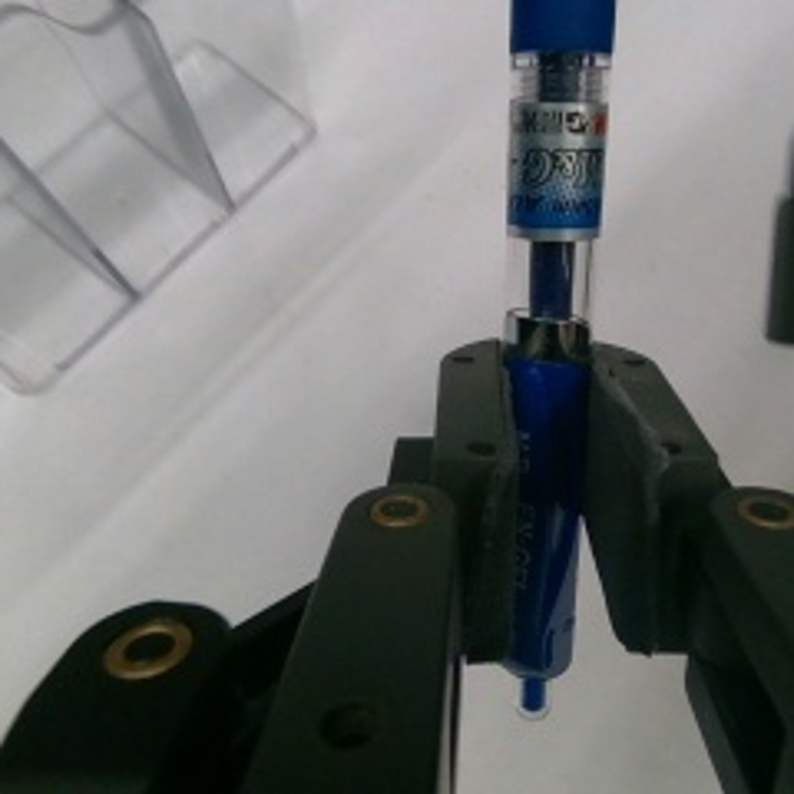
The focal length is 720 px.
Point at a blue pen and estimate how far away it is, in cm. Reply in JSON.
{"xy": [547, 64], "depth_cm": 9.4}
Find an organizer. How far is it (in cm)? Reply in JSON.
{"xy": [31, 160], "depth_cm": 15.3}
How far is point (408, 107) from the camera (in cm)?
25.1
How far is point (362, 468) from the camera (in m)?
0.214
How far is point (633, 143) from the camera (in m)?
0.255
